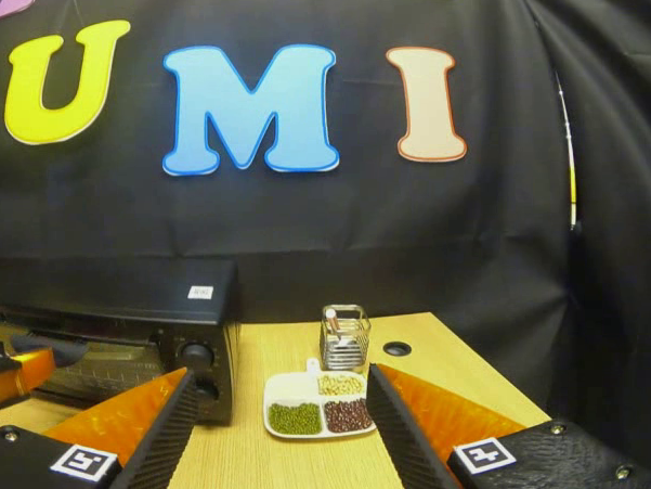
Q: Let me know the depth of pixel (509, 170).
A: 28.2 inches
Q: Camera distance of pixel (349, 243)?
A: 27.1 inches
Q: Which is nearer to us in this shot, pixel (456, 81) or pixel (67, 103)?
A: pixel (67, 103)
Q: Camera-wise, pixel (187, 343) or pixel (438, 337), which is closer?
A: pixel (187, 343)
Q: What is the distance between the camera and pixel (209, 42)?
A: 21.5 inches
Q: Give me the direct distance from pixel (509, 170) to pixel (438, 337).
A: 17.8 inches
